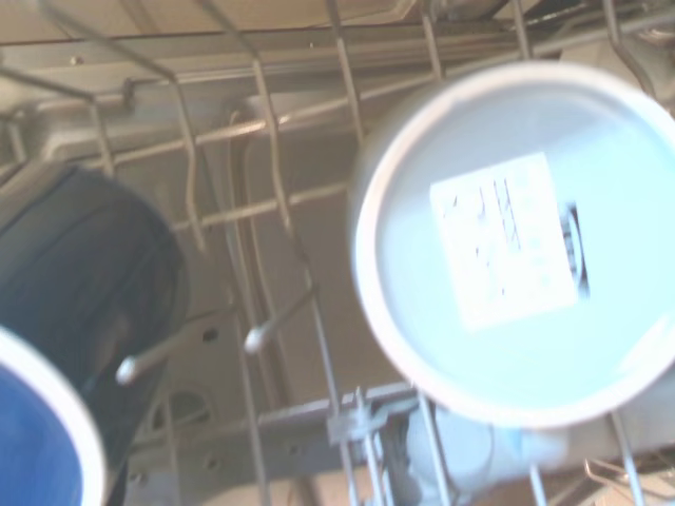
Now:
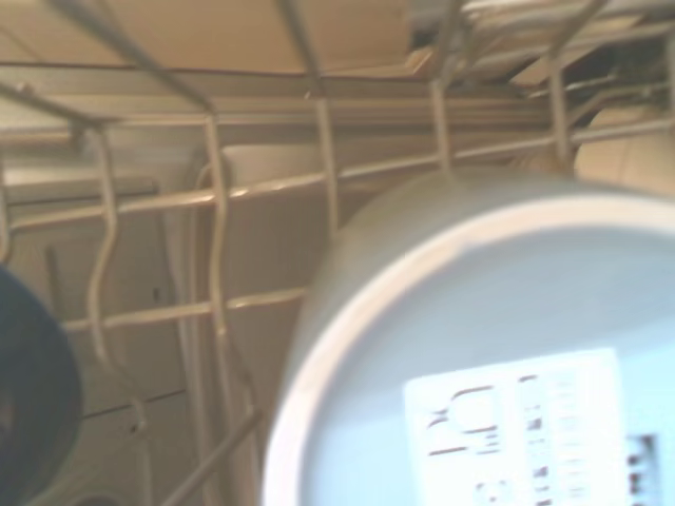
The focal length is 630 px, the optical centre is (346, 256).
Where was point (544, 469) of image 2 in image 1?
[512, 236]
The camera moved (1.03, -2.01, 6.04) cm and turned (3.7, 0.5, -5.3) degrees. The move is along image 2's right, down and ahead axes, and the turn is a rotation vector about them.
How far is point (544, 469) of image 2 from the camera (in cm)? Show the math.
Same point in image 1: (512, 236)
Lens distortion: small
Corrected for the turn = (512, 236) rotated by (-3.7, -0.5, 5.3) degrees = (506, 292)
Parallax in y = 292 - 469 = -177 px
Pixels from centre = 292 - 256 = 36 px
Depth = (focal length * move down - pixels from centre * move ahead) / parallax = (630 * (-2.01) - 36 * 6.04) / (-177) = (-1266.3 - 217.44) / (-177) = -1483.74 / (-177) = 8.4 cm
